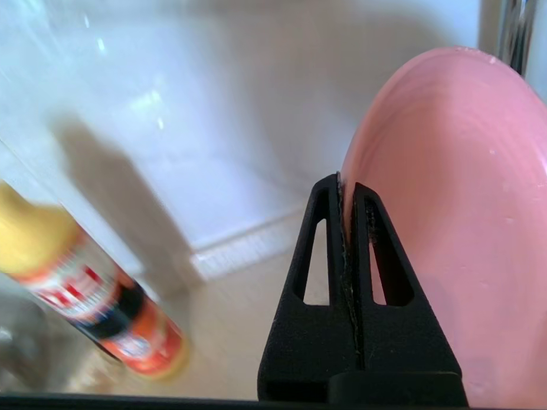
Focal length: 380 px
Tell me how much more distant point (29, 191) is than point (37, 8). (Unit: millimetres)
83

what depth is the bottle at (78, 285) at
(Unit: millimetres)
291

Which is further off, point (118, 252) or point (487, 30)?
point (118, 252)

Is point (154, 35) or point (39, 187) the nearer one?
point (154, 35)

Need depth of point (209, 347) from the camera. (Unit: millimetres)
396

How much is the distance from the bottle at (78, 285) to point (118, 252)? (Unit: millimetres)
158

